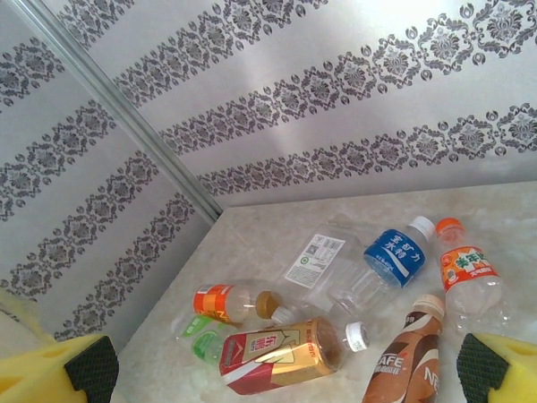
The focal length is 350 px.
Is the brown bottle near (398, 398) leftward or rightward of the gripper? Answer: right
Give me the range from the camera to the brown bottle near (398, 398). (Unit: metres) Number only. Answer: 0.301
For the gripper to line up with the brown bottle near (398, 398), what vertical move in the gripper's frame is needed? (Unit: metres) Number only. Positive means up. Answer: -0.199
